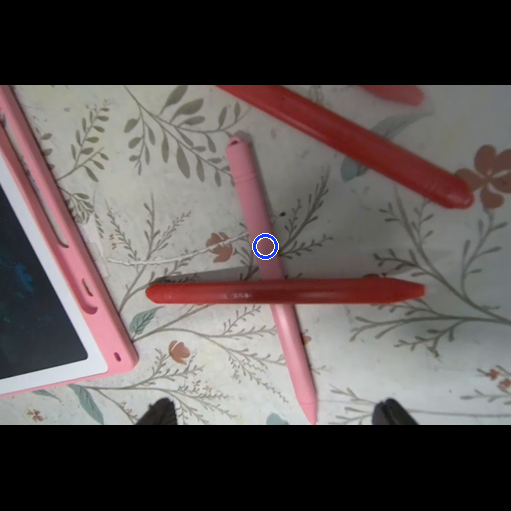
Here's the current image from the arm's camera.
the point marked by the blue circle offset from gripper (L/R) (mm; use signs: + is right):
-7
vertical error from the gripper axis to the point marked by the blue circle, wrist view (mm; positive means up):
36
